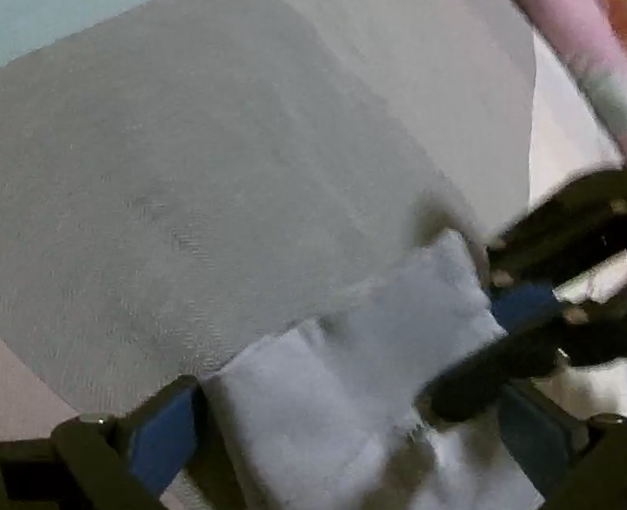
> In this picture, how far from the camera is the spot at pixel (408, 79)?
12.3 in
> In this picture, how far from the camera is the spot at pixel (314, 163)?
8.5 in
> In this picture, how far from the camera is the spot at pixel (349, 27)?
11.3 in
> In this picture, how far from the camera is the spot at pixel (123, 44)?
6.6 in
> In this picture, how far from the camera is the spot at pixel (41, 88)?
5.5 in
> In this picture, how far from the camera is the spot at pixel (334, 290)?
7.6 in
